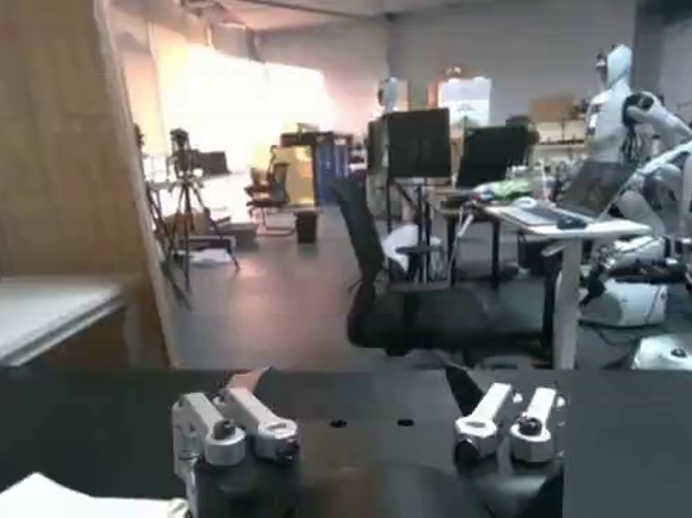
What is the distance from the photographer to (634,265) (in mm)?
1369

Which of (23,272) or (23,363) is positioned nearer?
(23,363)

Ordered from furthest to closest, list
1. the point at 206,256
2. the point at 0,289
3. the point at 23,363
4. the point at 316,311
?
1. the point at 206,256
2. the point at 316,311
3. the point at 0,289
4. the point at 23,363

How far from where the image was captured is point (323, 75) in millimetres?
6974

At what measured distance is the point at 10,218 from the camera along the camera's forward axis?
1485 millimetres

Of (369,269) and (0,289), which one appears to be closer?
(0,289)

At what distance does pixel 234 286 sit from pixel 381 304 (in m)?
2.692

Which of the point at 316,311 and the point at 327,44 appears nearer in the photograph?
the point at 316,311

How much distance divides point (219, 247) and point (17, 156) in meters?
3.825

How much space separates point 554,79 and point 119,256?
7.149 m

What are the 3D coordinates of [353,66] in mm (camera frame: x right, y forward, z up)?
(102, 6958, 2895)

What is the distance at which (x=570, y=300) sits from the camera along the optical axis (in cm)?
169.7

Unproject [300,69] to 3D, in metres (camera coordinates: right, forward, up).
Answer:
(-0.681, 6.918, 2.840)

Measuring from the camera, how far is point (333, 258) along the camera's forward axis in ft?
15.841

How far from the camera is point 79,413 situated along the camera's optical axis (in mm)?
610

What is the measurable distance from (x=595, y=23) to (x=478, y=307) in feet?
22.269

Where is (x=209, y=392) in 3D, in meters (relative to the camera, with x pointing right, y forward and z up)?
(-0.193, 0.643, -0.188)

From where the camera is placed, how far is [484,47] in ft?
22.345

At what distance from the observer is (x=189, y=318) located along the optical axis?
3.365m

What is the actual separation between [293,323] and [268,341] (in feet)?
0.993

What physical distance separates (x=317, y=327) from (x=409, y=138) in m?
1.407

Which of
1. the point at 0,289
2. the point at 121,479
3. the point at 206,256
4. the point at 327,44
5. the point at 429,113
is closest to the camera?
the point at 121,479

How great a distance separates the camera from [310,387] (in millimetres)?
642
